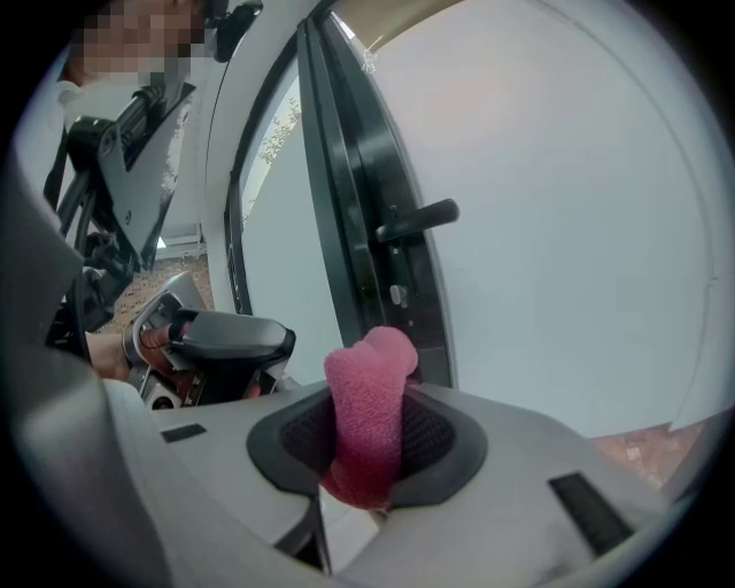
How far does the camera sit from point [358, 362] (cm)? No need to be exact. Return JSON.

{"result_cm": 9}

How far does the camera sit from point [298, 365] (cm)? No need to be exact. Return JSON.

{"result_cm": 88}

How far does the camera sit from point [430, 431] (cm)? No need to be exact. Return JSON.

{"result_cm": 7}

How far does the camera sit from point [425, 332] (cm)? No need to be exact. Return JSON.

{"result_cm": 26}

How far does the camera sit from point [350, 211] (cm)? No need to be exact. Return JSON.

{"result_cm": 28}

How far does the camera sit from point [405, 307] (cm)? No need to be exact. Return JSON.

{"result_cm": 27}

